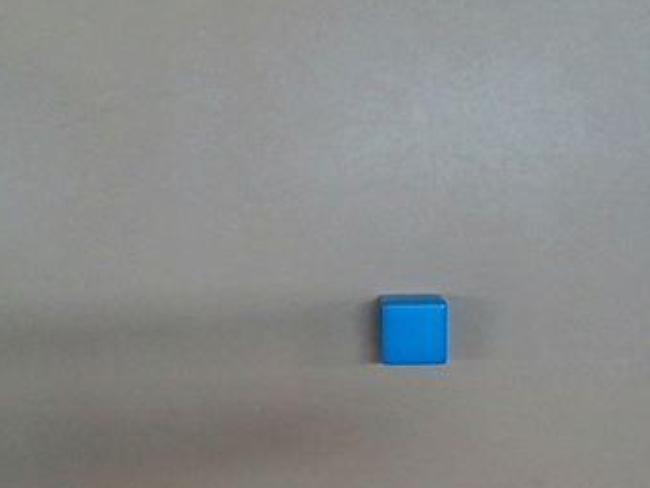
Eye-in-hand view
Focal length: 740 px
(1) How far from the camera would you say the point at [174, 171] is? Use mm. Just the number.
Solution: 610
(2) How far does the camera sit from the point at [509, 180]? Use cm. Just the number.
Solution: 59.6
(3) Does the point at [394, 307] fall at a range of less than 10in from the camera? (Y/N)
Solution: N
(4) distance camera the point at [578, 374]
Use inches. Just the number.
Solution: 23.7
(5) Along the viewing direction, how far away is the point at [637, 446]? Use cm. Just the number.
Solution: 60.2
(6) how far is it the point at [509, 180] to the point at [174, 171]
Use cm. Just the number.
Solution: 26.8
